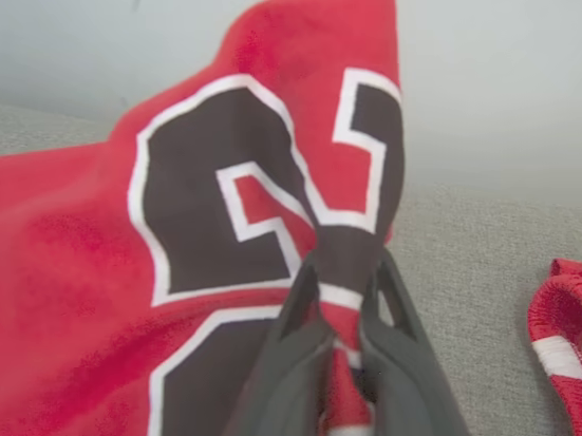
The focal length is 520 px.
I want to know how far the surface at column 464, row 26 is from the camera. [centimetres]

33 cm

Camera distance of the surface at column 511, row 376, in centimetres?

19 cm

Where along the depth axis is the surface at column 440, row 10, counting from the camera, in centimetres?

33 cm

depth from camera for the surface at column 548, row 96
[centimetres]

35 cm

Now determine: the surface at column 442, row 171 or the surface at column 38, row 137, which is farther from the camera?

The surface at column 442, row 171

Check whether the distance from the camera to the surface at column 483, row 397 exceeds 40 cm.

No

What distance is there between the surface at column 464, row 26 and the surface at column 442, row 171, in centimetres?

12 cm

